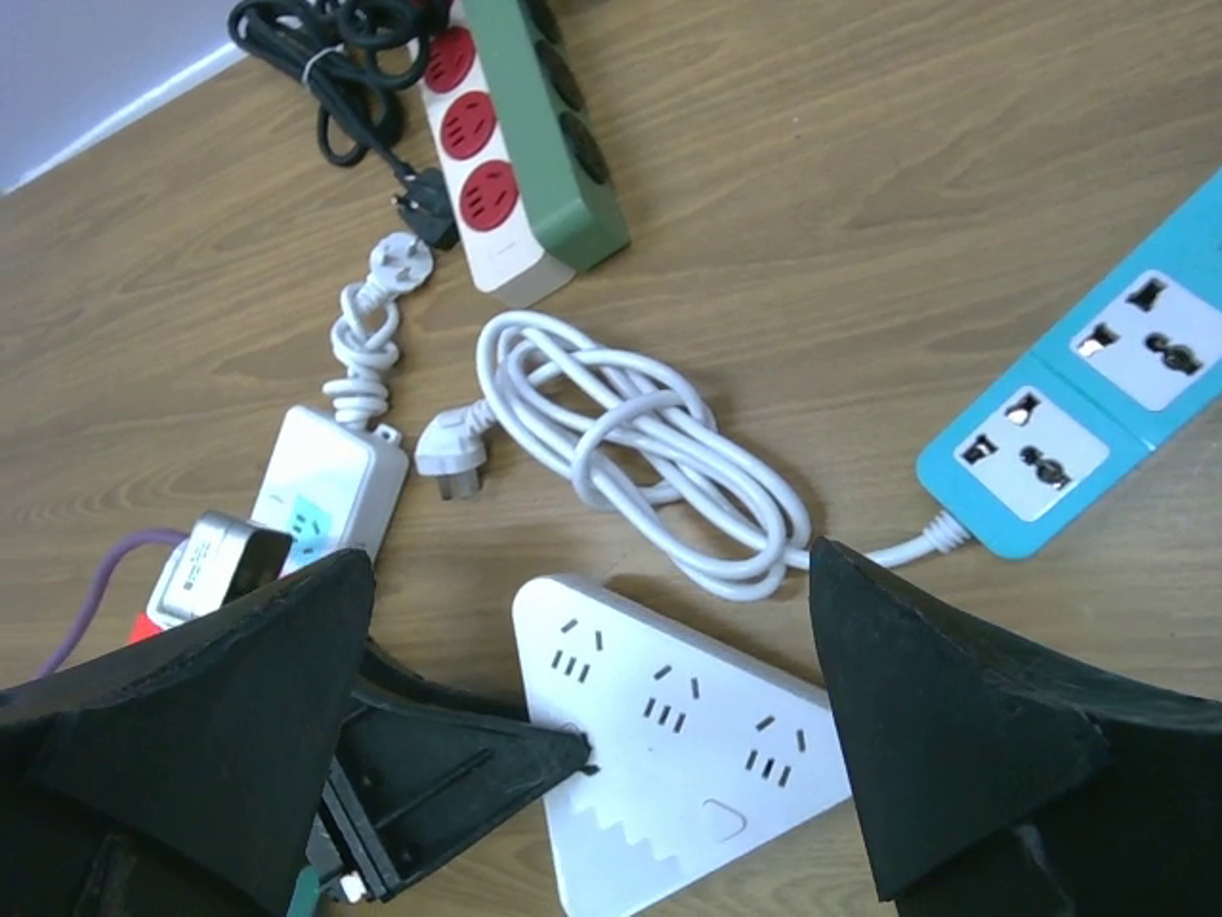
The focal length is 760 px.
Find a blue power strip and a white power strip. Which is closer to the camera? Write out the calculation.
Blue power strip: at (1127, 367), depth ~ 23.3 cm
White power strip: at (715, 759), depth ~ 27.5 cm
Comparison: 23.3 < 27.5
Closer: blue power strip
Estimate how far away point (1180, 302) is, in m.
0.23
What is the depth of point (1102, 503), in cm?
25.9
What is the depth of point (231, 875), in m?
0.10
